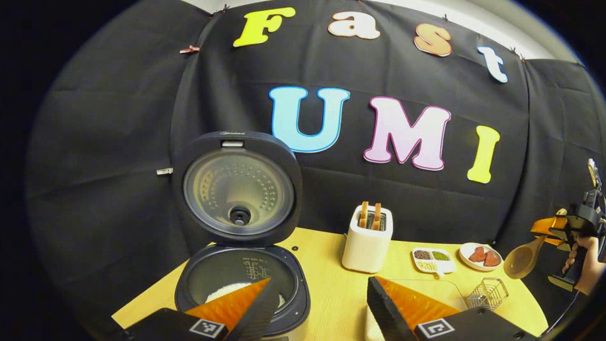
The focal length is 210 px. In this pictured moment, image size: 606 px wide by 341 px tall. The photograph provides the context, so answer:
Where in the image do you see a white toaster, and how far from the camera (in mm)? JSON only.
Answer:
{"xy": [366, 246], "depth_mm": 489}

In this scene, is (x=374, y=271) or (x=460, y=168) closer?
(x=374, y=271)

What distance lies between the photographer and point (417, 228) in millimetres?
741

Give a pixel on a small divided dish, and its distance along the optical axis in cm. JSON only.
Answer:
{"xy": [434, 261], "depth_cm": 51.0}

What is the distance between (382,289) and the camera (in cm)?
10.4

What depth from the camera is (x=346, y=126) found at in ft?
2.53

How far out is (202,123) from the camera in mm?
884

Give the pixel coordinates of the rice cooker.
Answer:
(242, 286)

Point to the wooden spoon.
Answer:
(522, 262)

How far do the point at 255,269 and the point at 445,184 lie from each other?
0.78m

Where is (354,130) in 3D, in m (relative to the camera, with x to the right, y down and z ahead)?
(0.202, -0.184, 0.769)

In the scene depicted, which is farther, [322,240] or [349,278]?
[322,240]

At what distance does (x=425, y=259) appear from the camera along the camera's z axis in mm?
528

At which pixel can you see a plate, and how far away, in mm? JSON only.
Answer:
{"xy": [479, 256], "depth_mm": 465}

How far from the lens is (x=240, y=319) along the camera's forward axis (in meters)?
0.07

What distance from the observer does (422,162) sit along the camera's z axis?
711 millimetres

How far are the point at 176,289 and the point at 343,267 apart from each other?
0.48 m

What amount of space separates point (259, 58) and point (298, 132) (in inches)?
18.29

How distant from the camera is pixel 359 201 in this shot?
0.80m

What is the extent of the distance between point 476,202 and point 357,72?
0.82 metres

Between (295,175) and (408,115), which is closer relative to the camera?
(295,175)

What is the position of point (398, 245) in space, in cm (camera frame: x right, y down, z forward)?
(36.8, 32.8, 66.7)
